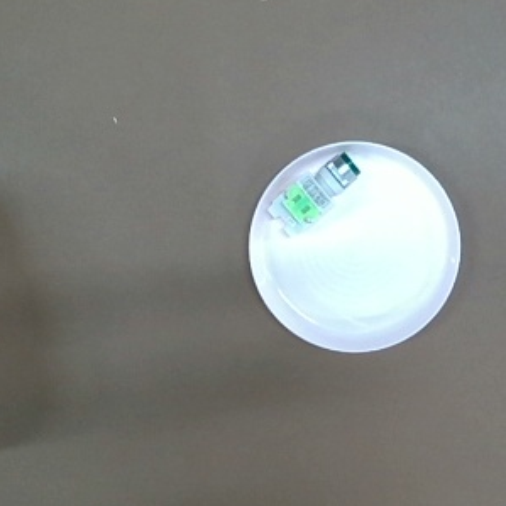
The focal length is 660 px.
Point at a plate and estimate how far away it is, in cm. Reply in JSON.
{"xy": [354, 283], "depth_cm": 59.1}
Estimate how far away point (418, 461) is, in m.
0.618
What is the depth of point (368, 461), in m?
0.619
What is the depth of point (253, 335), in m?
0.602
